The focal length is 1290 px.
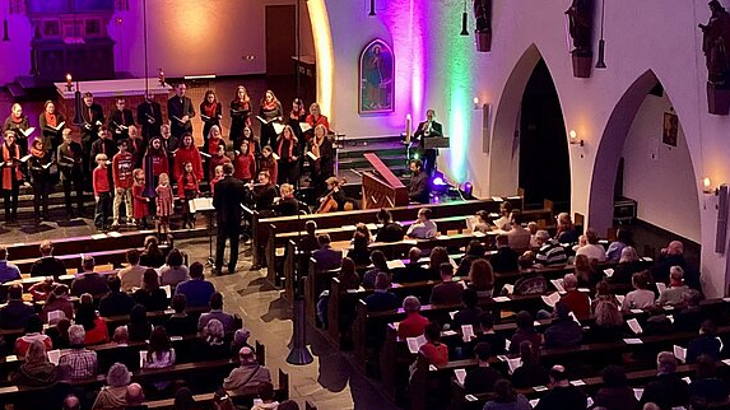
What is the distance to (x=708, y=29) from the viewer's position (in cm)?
1459

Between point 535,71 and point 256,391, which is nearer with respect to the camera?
point 256,391

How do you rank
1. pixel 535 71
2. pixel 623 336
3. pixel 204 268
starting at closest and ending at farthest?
pixel 623 336 < pixel 204 268 < pixel 535 71

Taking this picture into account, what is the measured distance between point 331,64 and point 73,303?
10.4 m

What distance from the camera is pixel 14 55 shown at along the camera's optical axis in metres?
26.2

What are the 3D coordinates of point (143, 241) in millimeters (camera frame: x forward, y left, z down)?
(16213, 2811, 461)

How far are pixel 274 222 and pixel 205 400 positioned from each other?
20.2 feet

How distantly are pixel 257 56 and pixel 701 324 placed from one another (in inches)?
638

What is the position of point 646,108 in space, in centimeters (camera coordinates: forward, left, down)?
(1974, -426, -147)

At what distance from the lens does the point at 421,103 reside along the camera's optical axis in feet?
75.2

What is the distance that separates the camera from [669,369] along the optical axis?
11.5 meters

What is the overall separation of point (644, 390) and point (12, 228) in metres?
10.8

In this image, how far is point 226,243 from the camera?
58.8 feet

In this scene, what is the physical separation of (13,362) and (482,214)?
7.90 m

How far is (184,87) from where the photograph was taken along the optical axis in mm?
23733

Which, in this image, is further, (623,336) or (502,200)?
(502,200)

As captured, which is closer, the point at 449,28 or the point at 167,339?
the point at 167,339

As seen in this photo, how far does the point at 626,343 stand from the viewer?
12.8 m

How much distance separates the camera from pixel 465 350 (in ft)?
41.5

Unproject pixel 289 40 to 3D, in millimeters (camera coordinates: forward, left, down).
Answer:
(27831, 1636, -3588)

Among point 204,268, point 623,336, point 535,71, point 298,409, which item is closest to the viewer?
point 298,409

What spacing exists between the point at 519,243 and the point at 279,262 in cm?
310

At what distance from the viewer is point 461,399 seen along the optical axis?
1153 cm
